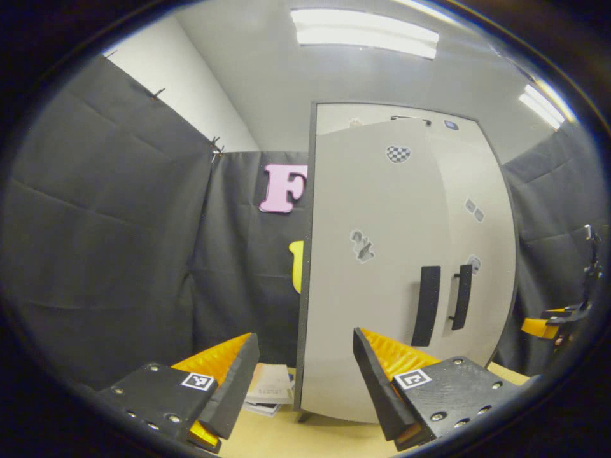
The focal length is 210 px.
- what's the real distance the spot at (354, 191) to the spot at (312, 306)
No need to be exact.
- 28 cm
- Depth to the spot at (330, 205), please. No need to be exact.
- 41 cm
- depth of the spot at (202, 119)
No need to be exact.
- 133 cm
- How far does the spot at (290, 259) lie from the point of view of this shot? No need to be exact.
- 102 cm
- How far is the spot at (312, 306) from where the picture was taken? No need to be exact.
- 39 cm
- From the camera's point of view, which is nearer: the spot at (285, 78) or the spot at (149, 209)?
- the spot at (149, 209)
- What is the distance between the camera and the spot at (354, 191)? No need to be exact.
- 39 cm
